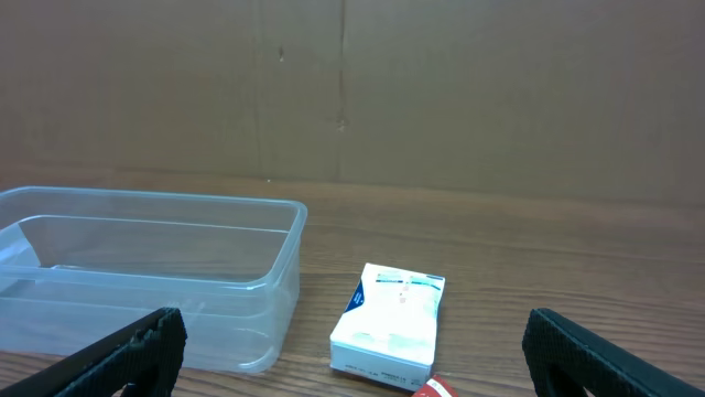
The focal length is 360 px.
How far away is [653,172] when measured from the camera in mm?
579

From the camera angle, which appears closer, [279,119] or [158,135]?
[279,119]

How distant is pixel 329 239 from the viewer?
480mm

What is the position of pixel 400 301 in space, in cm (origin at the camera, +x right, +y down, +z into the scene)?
(4.5, 9.3, 31.7)

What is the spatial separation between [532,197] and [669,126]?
224mm

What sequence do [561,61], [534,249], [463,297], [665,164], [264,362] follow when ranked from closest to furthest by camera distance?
[264,362], [463,297], [534,249], [561,61], [665,164]

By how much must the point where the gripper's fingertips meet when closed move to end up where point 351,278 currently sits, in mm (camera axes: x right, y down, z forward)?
(3, 58, 313)

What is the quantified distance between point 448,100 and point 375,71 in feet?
0.422

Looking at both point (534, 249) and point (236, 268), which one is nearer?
point (236, 268)

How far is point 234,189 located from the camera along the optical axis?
62.7cm

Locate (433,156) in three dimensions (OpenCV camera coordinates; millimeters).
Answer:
(145, -71, 616)

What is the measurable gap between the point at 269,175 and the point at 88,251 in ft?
1.056

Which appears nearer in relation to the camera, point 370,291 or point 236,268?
point 370,291

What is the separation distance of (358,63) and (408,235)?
28.7 cm

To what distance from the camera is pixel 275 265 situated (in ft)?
0.860

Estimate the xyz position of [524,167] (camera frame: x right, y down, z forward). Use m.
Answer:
(0.298, -0.051, 0.604)

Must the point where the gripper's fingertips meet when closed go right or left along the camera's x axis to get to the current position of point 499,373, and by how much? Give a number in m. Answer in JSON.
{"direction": "right", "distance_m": 0.126}

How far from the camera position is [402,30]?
54.7 centimetres

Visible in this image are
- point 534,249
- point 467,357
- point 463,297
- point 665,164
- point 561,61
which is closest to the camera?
point 467,357

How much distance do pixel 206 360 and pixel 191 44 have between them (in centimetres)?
51.7

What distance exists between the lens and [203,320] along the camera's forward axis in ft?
0.859

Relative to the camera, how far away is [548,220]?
537 millimetres

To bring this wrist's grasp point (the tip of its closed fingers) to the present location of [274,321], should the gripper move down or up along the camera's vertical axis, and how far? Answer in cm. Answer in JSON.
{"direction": "down", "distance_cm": 6.2}

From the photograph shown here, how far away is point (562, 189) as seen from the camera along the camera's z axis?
1.999 ft

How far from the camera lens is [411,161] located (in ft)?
2.054

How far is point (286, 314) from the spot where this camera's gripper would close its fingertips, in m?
0.245

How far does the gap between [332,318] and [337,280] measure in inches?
2.24
